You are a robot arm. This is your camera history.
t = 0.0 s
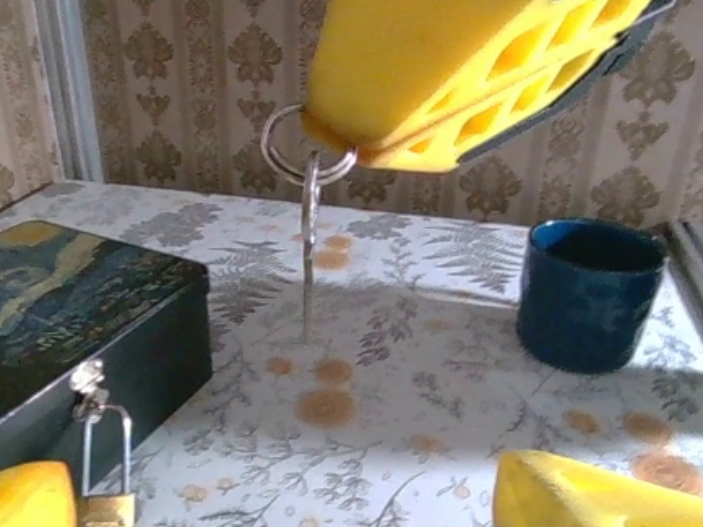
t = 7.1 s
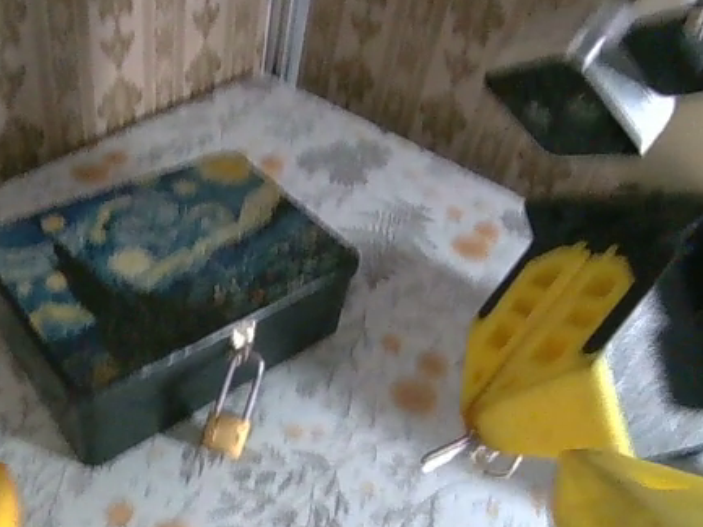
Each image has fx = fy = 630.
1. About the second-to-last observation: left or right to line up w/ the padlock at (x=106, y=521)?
Left, that's it.
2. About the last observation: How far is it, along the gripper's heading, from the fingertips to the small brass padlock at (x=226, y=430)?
Around 0.274 m forward.
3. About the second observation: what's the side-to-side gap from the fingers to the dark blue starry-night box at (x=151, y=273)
For the dark blue starry-night box at (x=151, y=273): 0.088 m to the left.
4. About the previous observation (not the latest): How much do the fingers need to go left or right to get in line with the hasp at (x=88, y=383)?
Best guess: 0.098 m to the left.
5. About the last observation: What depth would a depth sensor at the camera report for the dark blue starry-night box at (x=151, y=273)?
It's about 0.454 m away.
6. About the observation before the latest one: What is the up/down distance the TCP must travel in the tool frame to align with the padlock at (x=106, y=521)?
Around 0.187 m down, I think.
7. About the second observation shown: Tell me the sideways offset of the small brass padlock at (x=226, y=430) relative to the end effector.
Roughly 0.033 m to the left for the small brass padlock at (x=226, y=430).
